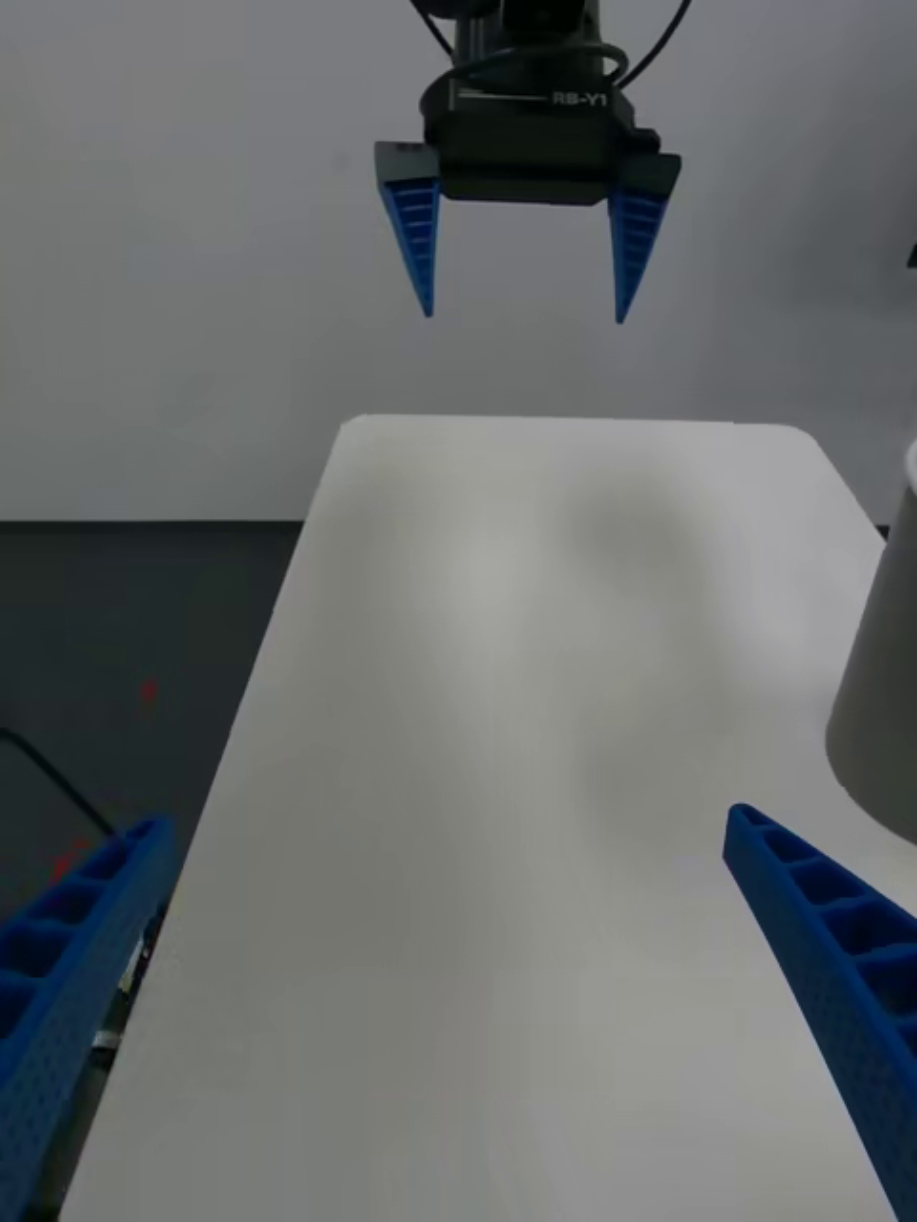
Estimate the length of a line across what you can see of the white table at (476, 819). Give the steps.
Real span ≈ 46.1 cm
Edges: (203, 819), (883, 819)
Span in pixels = 883 − 203 = 680 px
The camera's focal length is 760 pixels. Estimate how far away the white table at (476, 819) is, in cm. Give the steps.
Distance from the camera = focal length × real span / span in pixels = 760 × 46.1 / 680 = 51.5 cm
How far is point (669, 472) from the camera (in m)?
0.877
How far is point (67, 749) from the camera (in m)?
1.521
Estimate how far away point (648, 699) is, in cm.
59.9
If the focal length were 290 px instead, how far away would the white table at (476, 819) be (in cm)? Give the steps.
Distance from the camera = focal length × real span / span in pixels = 290 × 46.1 / 680 = 19.7 cm
